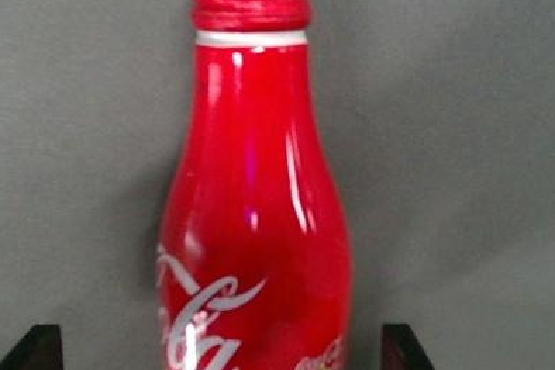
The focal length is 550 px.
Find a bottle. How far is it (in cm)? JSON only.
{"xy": [254, 249], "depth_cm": 12.9}
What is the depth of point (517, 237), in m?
0.17
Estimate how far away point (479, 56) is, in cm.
15.9
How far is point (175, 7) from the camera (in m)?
0.15
